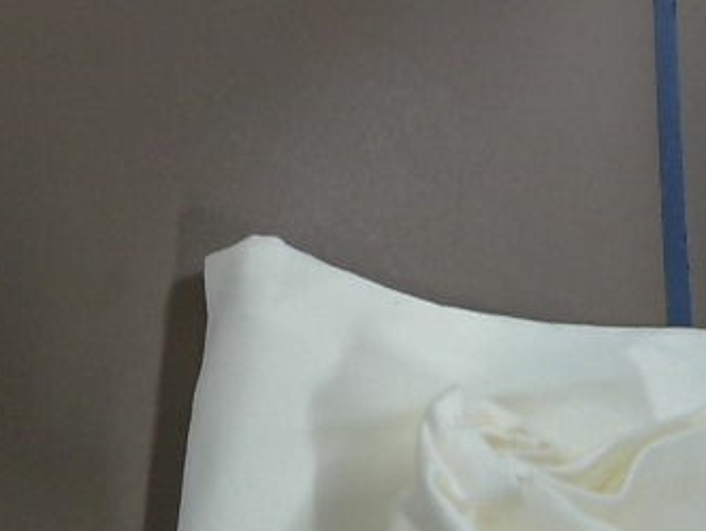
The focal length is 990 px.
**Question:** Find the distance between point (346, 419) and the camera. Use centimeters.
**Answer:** About 24.9 centimeters.

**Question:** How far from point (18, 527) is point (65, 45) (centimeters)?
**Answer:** Approximately 11.8 centimeters.

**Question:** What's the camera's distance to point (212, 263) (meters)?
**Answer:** I'd estimate 0.247 meters.

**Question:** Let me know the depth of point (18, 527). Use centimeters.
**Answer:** About 21.1 centimeters from the camera.

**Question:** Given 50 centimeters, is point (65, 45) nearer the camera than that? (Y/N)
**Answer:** Y

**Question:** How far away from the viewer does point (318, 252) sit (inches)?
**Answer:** It's 10.4 inches away.

